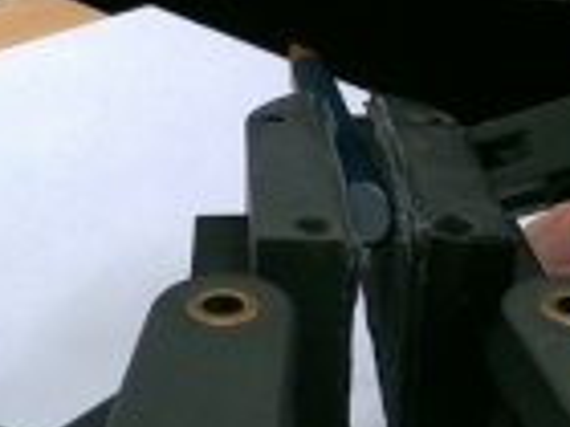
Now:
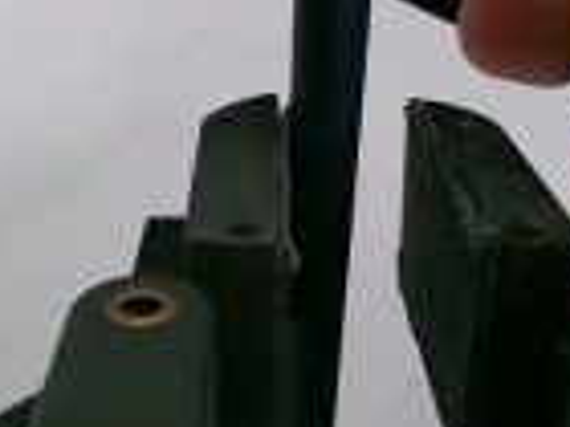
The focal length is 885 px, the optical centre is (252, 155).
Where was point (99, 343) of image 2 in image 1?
on the gripper
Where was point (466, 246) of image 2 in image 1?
on the gripper
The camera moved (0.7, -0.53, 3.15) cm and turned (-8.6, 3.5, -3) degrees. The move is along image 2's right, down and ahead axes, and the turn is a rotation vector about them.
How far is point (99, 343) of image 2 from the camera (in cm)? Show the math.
Same point in image 1: it moves with the camera, so can't triangulate
Estimated depth ≈ 6.8 cm
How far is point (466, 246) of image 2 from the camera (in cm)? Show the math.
Same point in image 1: it moves with the camera, so can't triangulate
Estimated depth ≈ 8.3 cm
